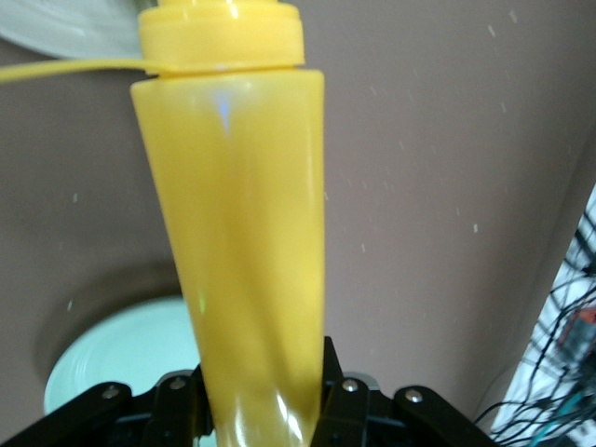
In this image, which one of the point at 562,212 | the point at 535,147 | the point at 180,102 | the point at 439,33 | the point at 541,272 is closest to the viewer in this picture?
the point at 180,102

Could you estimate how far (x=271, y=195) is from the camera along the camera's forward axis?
0.236 feet

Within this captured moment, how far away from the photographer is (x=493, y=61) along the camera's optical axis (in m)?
0.283

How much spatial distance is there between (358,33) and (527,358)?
546 mm

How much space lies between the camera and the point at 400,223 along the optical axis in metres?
0.334

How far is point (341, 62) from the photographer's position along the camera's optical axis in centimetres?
24.8

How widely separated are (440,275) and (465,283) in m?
0.043

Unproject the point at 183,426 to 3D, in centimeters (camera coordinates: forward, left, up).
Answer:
(9.0, 2.9, -5.1)

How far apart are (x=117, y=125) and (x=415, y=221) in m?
0.257

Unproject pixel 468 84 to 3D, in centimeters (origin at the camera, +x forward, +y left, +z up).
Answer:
(28.6, -13.5, 11.3)

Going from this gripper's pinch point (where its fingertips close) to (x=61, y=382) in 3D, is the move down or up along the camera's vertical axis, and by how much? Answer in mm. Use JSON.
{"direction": "down", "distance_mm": 62}

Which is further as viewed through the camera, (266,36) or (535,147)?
(535,147)

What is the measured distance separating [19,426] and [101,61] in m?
0.316

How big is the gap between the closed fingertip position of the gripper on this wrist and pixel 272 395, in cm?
6.7

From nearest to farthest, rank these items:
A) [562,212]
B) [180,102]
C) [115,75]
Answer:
[180,102], [115,75], [562,212]

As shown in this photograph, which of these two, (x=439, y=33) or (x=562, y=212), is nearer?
(x=439, y=33)

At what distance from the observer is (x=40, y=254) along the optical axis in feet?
0.803

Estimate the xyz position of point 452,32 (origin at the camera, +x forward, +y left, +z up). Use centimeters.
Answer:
(26.1, -11.1, 14.1)

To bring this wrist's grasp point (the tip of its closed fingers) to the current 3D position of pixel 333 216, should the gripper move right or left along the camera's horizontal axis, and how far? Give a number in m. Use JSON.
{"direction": "right", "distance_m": 0.039}

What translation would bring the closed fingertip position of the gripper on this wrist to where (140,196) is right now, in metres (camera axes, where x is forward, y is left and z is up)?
(0.084, 0.100, 0.080)

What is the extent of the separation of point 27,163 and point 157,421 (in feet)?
0.656

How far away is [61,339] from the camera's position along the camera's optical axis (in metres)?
0.279

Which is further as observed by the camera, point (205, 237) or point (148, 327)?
point (148, 327)

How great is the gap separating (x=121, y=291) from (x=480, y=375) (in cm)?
50.1

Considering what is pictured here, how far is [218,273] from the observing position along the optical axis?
0.078m

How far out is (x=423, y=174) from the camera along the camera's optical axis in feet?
1.033

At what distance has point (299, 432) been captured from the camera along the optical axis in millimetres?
113
